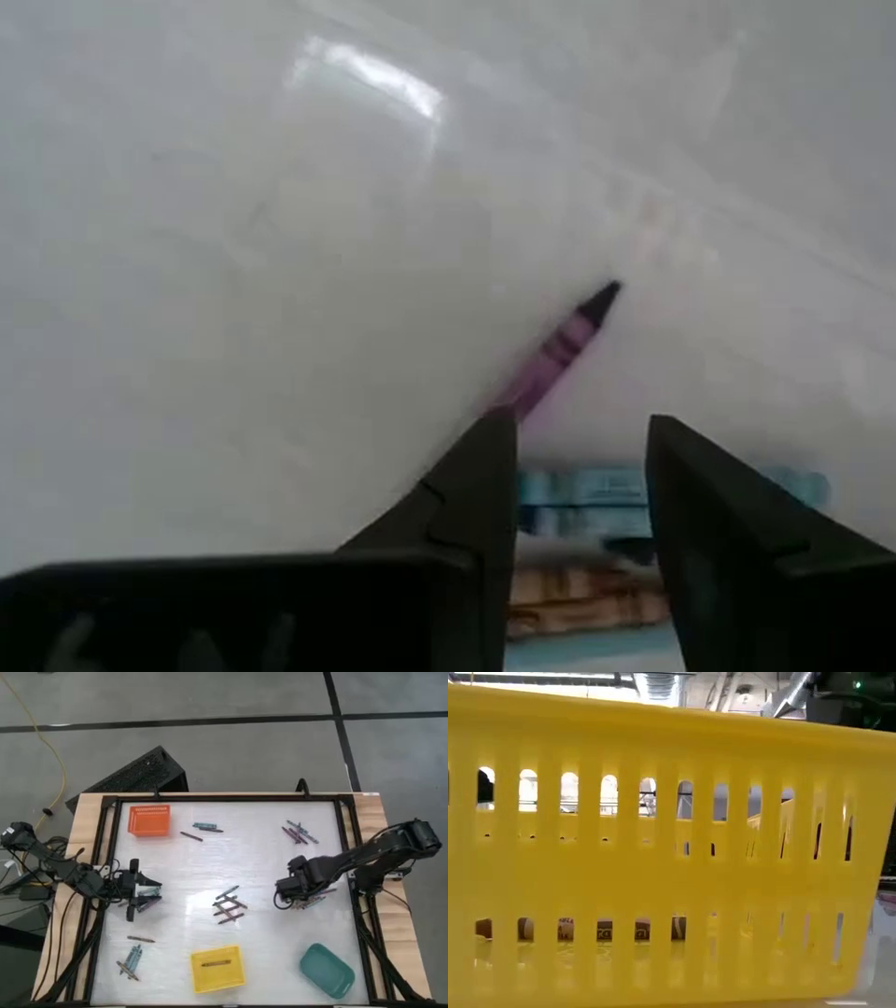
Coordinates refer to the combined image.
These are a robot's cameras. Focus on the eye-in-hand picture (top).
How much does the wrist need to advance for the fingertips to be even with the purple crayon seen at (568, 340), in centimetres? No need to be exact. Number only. 5
